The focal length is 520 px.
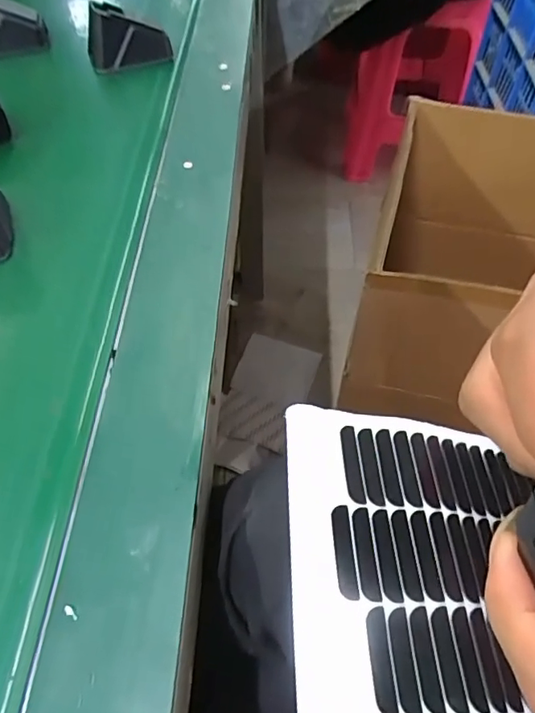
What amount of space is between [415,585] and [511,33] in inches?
36.67

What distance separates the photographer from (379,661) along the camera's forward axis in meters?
0.176

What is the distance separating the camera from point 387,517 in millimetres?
213

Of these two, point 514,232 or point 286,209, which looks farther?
point 286,209

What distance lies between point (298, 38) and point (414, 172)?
26.6cm

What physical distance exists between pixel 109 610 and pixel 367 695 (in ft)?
0.329

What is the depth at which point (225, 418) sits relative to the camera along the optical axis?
1.127 metres

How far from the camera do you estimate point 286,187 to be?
5.286 feet

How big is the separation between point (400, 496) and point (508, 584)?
94 millimetres

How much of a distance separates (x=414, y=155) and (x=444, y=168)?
0.165ft

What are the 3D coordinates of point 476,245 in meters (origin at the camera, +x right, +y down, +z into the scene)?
(0.327, -0.168, 0.841)

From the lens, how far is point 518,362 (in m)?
0.130

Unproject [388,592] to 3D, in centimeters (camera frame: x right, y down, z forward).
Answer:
(4.8, 9.3, 19.3)

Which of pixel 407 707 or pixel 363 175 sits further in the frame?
pixel 363 175

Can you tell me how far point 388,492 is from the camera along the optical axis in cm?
22.1

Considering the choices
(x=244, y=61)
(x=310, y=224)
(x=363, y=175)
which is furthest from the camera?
(x=363, y=175)

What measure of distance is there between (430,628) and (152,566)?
4.40 inches

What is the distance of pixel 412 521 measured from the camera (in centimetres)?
21.4

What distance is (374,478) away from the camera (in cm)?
22.4

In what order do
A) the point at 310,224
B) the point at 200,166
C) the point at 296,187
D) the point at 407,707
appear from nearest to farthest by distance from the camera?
the point at 407,707
the point at 200,166
the point at 310,224
the point at 296,187

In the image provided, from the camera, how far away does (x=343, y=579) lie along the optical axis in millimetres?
192

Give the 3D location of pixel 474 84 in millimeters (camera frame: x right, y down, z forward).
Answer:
(370, -477, 998)
